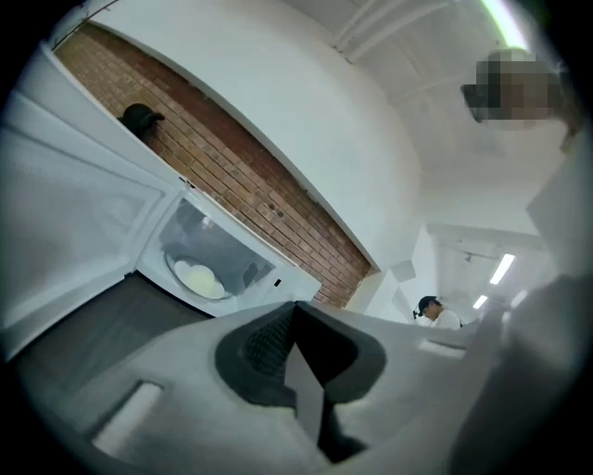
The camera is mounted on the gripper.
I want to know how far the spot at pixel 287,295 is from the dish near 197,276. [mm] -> 243
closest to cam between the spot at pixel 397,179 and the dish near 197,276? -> dish near 197,276
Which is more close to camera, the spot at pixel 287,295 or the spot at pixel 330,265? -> spot at pixel 287,295
